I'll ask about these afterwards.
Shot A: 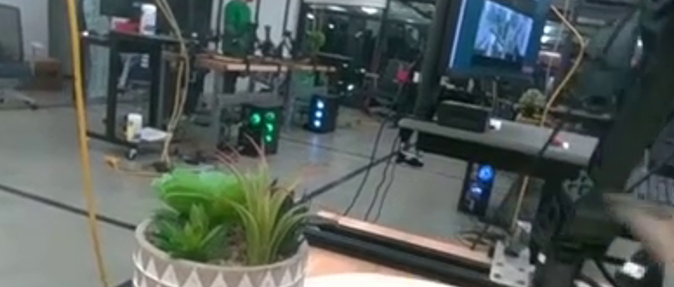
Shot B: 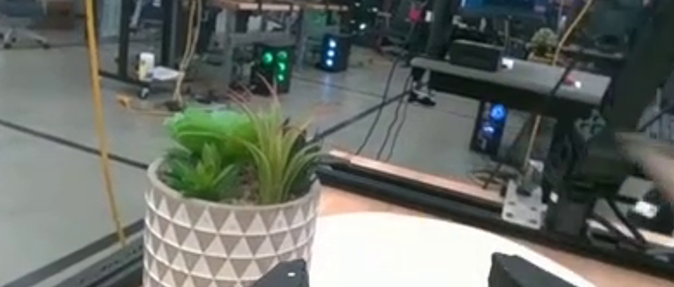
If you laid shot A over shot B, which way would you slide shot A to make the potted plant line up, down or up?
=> up
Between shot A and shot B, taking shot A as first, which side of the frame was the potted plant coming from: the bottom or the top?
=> the bottom
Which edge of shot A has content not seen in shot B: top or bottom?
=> top
